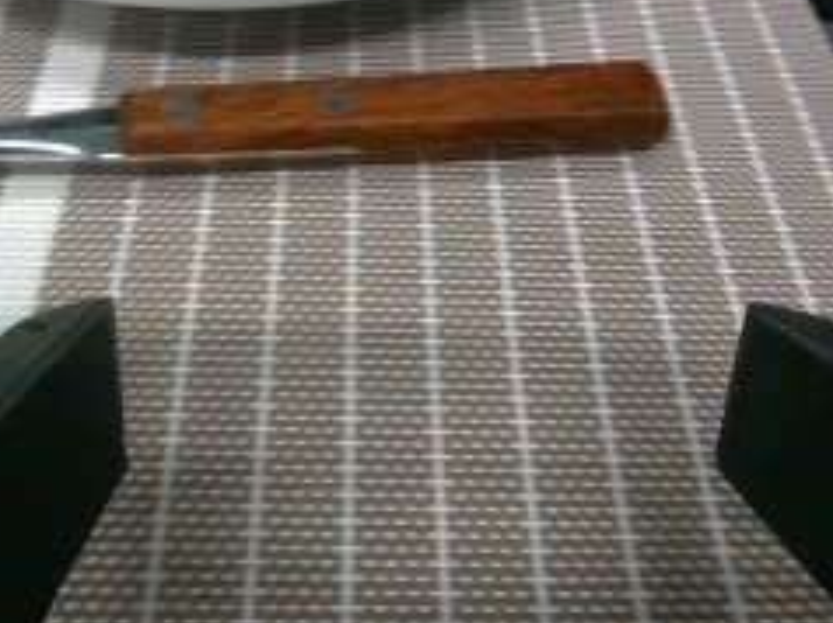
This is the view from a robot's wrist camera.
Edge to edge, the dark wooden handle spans 14 millimetres.
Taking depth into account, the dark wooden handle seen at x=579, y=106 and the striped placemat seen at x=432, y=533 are 80 millimetres apart.
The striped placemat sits 103 millimetres from the camera.
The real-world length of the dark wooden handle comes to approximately 96 millimetres.
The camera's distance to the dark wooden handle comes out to 136 millimetres.
